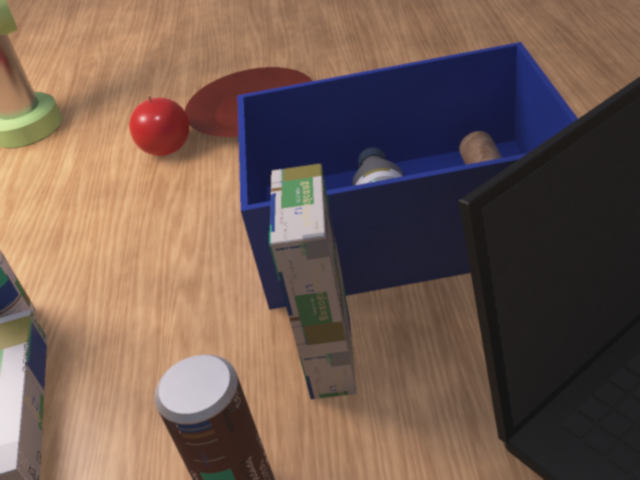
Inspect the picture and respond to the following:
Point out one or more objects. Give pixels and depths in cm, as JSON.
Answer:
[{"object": "box", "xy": [312, 279], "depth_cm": 49.9}]

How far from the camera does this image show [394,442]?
21.45 inches

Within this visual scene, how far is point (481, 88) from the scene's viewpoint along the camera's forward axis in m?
0.765

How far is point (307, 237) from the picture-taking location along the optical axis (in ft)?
1.558

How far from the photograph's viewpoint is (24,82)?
96.5 centimetres

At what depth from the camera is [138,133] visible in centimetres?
86.9

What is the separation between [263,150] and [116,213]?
0.192 meters

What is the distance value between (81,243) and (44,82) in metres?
0.454

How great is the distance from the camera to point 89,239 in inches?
31.50

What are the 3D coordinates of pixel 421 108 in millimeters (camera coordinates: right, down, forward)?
(110, -142, 774)

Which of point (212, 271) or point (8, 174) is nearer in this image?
point (212, 271)

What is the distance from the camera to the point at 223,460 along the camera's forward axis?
0.456 m

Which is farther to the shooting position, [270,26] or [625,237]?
[270,26]

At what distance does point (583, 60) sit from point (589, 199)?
52.1 cm

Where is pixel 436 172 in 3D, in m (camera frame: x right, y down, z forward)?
(0.097, -0.056, 0.594)

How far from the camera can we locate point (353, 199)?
600 mm

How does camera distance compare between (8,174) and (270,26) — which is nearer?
(8,174)

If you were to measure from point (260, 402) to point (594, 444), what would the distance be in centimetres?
25.9
